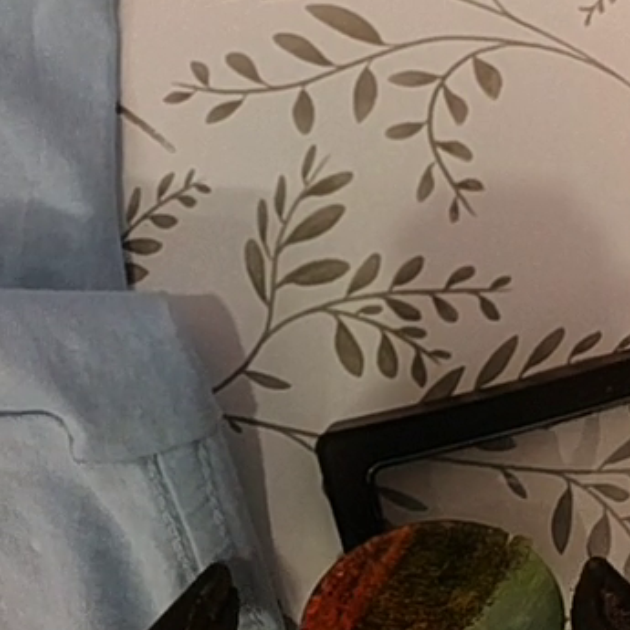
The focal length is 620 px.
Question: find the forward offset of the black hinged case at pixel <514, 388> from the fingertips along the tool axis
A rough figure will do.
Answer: About 19 millimetres

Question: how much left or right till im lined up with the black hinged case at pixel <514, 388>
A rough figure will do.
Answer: Right by 17 millimetres

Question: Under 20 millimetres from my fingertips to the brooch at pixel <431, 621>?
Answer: Yes

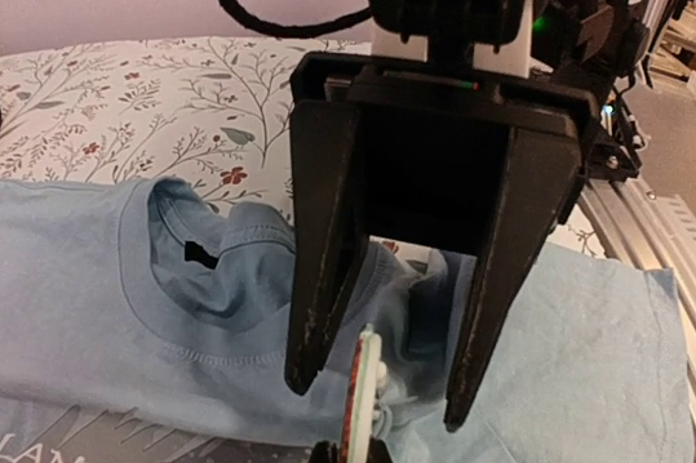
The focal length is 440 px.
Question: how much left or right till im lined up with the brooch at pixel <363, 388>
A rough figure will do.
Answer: Right by 3 millimetres

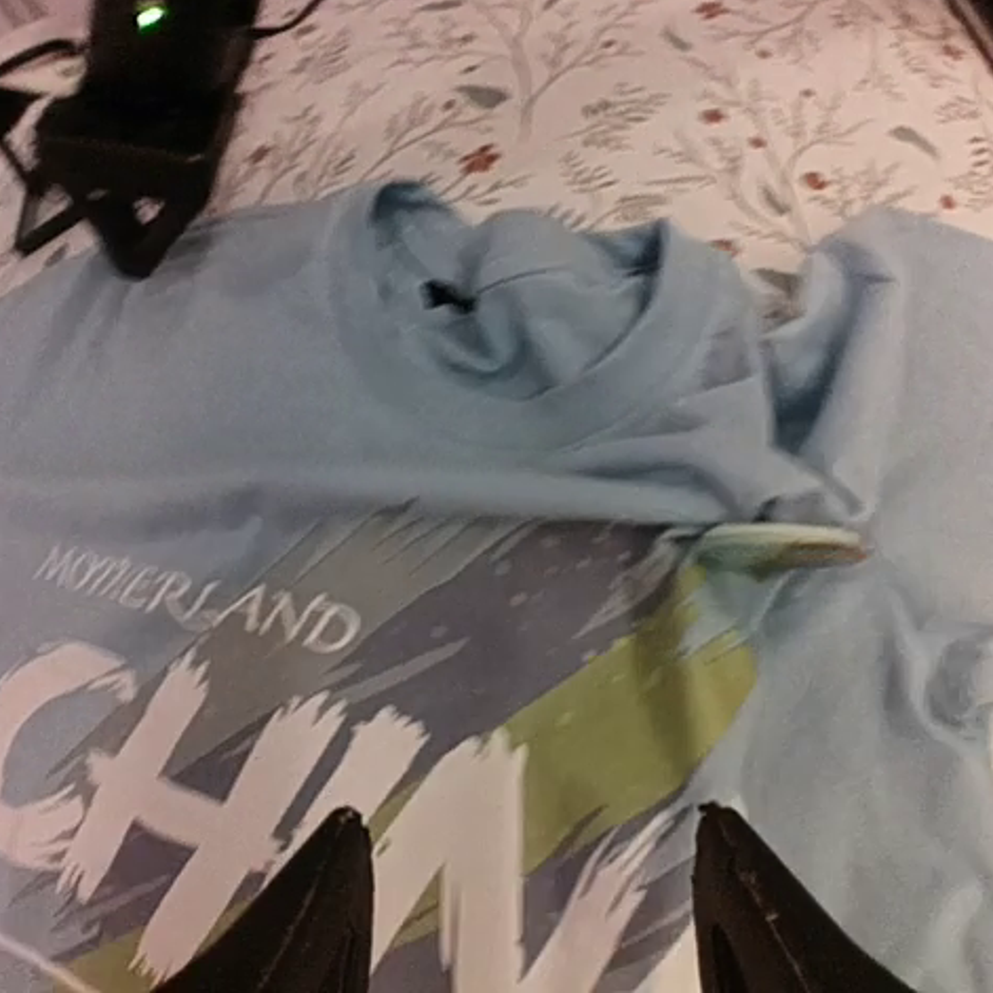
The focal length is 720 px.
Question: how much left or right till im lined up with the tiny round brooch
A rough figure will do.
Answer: Right by 67 millimetres

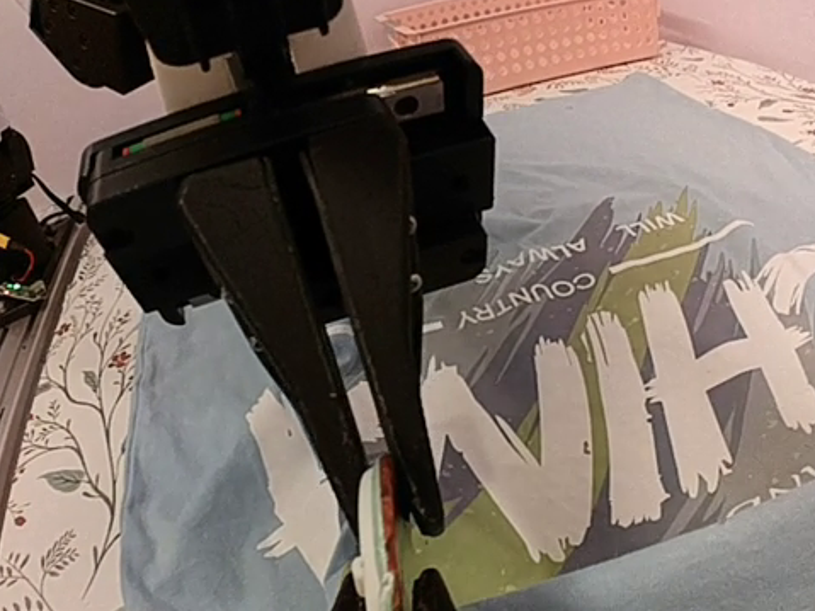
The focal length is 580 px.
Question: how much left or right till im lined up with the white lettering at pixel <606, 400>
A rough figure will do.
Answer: Right by 85 millimetres

